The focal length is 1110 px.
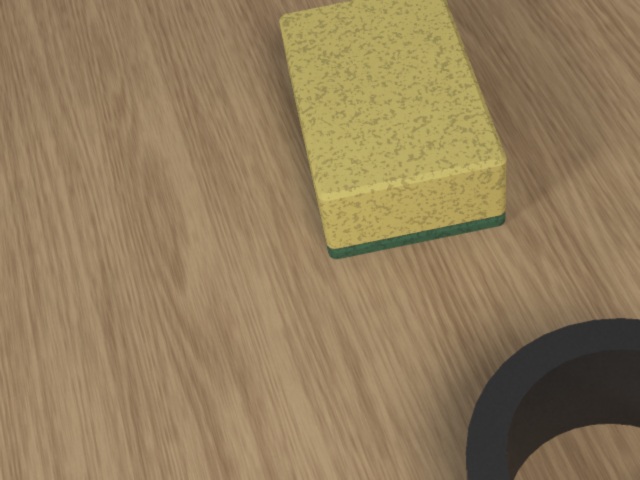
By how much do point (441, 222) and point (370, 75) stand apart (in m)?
0.070

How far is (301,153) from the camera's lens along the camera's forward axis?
493 millimetres

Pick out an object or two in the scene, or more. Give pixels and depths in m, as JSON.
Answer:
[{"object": "sponge", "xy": [392, 124], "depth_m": 0.442}]

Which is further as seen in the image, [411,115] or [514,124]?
[514,124]

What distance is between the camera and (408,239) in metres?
0.449

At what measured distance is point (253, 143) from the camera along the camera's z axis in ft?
1.643

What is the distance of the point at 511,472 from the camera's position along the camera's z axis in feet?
1.229

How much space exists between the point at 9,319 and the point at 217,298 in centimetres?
8.6

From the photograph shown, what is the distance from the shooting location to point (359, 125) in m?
0.444

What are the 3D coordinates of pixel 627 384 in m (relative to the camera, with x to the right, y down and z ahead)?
(0.103, 0.048, 0.371)

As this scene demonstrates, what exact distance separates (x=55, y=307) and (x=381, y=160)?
147 mm

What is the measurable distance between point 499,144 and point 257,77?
146 mm

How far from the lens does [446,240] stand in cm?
45.3

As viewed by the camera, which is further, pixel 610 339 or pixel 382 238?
pixel 382 238

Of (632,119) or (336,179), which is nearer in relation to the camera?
(336,179)

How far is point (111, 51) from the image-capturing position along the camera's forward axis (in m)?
0.553

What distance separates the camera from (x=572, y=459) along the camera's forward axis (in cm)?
38.5

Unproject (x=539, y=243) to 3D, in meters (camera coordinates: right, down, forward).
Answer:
(0.088, 0.001, 0.446)
